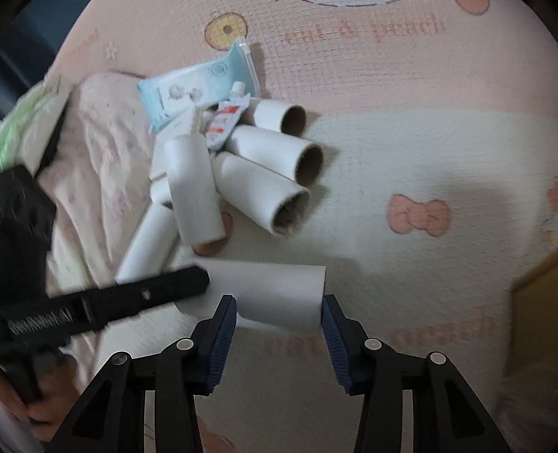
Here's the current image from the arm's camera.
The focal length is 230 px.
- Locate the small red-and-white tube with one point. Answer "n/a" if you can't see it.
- [227, 123]
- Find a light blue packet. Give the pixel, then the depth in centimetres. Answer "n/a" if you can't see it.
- [197, 89], 25.5 centimetres
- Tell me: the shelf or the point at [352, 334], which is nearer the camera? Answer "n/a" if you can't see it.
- n/a
